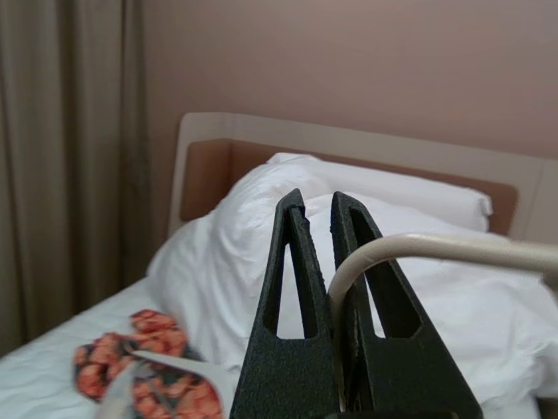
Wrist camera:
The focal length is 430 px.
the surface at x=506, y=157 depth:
1.50 meters
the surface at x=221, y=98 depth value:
1.88 meters
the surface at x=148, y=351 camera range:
0.98 meters
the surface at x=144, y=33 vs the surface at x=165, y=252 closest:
the surface at x=165, y=252
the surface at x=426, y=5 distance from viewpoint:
1.51 meters
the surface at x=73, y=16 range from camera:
1.61 meters
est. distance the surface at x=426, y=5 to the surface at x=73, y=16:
1.29 meters
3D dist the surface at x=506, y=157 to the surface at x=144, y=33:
1.60 meters
